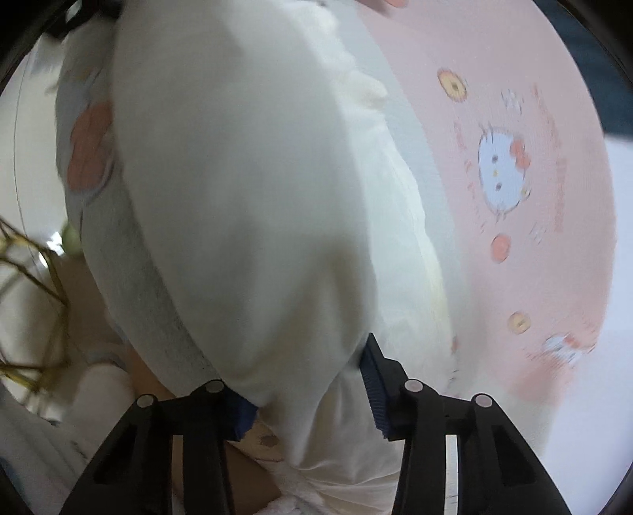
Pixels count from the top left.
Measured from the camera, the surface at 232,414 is 68 mm away.
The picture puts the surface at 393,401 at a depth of 71 mm.
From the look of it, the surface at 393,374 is 85 mm from the camera.
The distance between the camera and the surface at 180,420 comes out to 56 mm.
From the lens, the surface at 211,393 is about 73 mm away.
